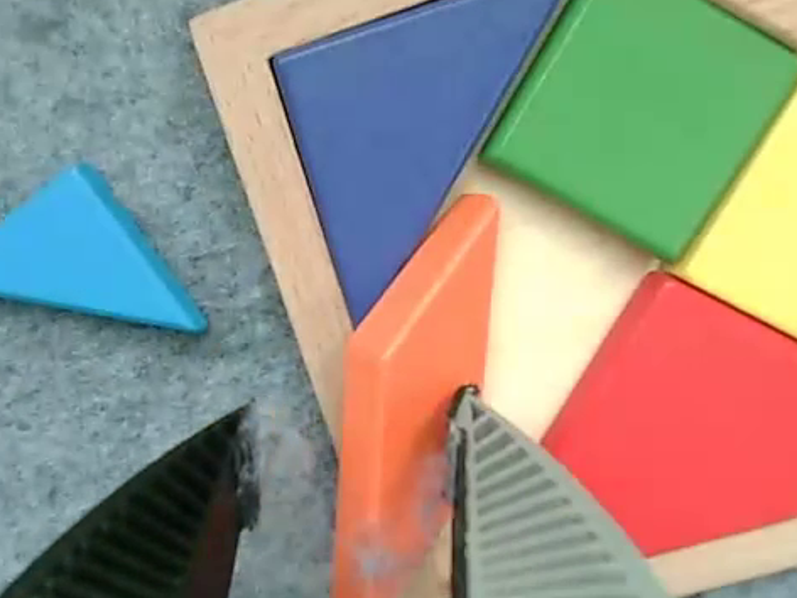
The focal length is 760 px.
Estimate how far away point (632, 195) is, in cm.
12.0
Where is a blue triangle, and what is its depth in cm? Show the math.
Location: (68, 249)
Edges: (69, 310), (95, 169)
Apparent span = √((95 − 69)² + (310 − 169)²) = 143 px
Real span ≈ 2.4 cm
Depth = focal length × real span / apparent span = 760 × 2.4 / 143 = 12.8 cm
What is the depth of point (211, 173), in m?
0.13
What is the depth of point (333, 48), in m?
0.12
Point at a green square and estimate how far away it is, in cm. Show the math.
Location: (649, 95)
Edges: (543, 49), (740, 164)
Apparent span = √((740 − 543)² + (164 − 49)²) = 228 px
Real span ≈ 3.5 cm
Depth = focal length × real span / apparent span = 760 × 3.5 / 228 = 11.7 cm
